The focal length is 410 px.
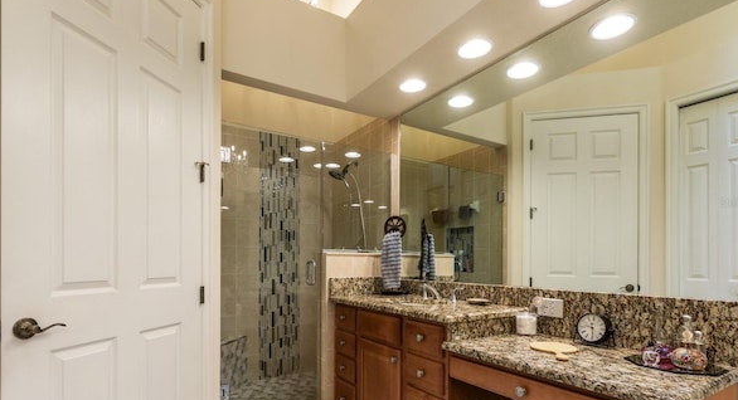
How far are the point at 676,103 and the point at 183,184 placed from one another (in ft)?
7.01

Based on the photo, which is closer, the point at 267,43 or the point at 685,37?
the point at 685,37

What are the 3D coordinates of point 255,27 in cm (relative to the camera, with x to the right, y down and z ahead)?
(-71, -107, 253)

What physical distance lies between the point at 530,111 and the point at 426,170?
974 millimetres

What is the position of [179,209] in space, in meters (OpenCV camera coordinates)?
(-0.88, 0.04, 1.89)

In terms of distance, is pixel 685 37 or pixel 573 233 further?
pixel 573 233

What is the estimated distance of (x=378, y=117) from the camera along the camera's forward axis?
3.31 m

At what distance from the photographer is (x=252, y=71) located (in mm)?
2508

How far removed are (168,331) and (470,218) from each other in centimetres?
179

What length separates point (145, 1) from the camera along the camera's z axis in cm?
178

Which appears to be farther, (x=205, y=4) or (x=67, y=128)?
(x=205, y=4)

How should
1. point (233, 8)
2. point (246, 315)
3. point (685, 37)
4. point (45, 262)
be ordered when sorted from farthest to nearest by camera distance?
point (246, 315) → point (233, 8) → point (685, 37) → point (45, 262)

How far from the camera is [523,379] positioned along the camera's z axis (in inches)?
58.7

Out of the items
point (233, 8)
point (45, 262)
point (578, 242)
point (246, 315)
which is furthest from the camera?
point (246, 315)

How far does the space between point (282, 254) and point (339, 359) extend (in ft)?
2.71

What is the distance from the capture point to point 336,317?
2788 mm

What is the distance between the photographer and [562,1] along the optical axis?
1799mm

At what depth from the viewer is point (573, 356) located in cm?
156

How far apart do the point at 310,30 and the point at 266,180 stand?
3.51 feet

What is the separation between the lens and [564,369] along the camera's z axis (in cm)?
138

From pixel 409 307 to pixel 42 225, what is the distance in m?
1.60

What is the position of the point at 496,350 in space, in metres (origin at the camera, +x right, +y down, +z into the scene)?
(0.52, 0.61, 1.66)

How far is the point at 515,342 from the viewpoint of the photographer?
1803 millimetres
